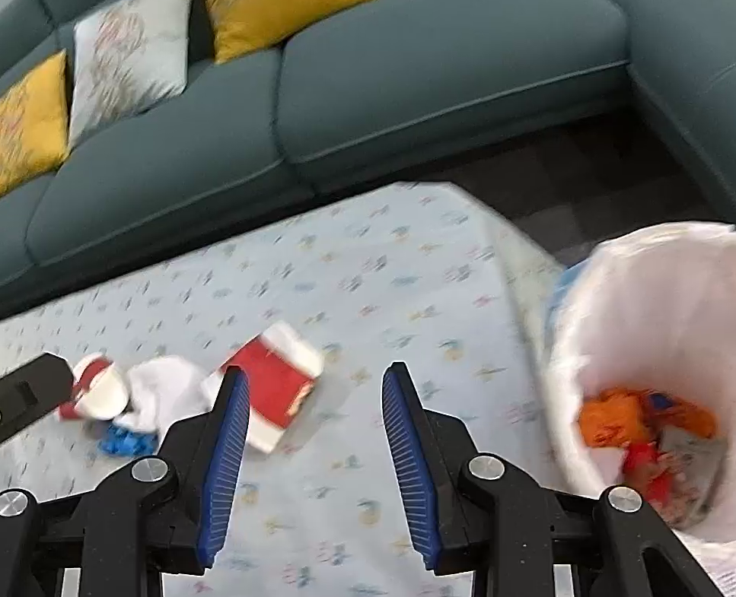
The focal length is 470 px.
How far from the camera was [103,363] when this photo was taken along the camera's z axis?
416mm

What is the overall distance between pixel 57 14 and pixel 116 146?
720 millimetres

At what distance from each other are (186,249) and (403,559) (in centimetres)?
88.8

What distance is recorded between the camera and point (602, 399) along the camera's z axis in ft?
1.421

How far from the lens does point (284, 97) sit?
0.834 meters

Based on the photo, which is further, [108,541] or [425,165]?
[425,165]

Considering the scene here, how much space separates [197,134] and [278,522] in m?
0.782

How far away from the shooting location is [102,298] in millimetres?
551

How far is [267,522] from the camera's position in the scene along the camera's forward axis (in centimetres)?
32.1

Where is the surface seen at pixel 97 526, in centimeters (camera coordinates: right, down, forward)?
(-4.3, 3.9, 6.2)

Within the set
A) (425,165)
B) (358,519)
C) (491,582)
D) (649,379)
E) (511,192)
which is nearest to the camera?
(491,582)

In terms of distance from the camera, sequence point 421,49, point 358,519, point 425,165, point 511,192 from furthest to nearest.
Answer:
point 425,165 → point 511,192 → point 421,49 → point 358,519

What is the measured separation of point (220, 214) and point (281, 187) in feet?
0.448

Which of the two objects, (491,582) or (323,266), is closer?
(491,582)

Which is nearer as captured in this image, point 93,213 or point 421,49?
point 421,49

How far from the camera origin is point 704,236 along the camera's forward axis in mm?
308

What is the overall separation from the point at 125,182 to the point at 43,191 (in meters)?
0.384

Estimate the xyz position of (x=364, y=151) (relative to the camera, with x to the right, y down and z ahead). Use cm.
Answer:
(-0.4, -26.1, 81.7)

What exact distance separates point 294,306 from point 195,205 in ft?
1.811

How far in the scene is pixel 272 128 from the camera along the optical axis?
0.821m

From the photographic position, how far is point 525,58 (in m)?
0.715

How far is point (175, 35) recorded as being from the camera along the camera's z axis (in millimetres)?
985

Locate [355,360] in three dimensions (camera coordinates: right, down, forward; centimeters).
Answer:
(-1.0, 5.1, 38.4)
